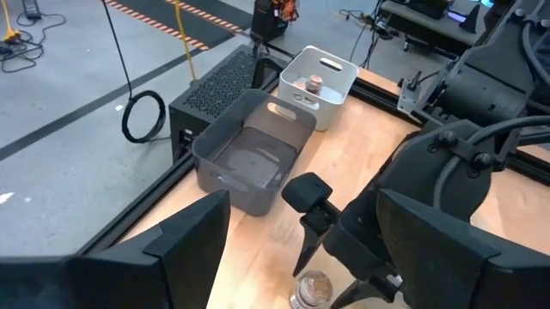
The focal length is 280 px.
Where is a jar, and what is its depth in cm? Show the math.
Pixel: (314, 290)
Endpoints: (295, 289), (332, 289)
Size in the image = 332 - 295 = 37 px
Physical size ≈ 4.3 cm
Distance from the camera = focal length · physical size / size in the image = 280 · 4.3 / 37 = 32.5 cm
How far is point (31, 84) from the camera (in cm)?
166.2
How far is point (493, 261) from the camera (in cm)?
5.6
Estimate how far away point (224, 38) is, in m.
2.54
